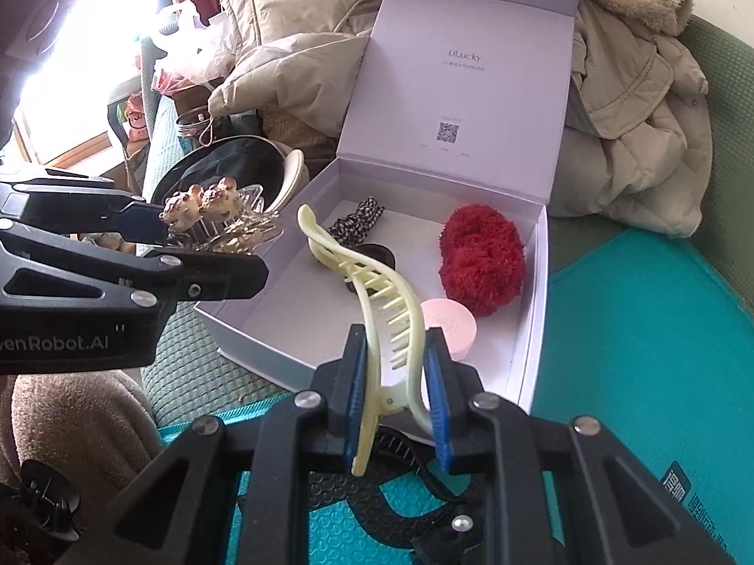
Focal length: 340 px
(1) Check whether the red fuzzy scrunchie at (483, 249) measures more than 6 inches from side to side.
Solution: no
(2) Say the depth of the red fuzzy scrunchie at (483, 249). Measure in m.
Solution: about 0.260 metres
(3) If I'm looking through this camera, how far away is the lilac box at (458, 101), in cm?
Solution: about 31.1 centimetres
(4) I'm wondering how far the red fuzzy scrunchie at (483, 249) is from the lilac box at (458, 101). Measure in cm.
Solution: about 15.6 centimetres
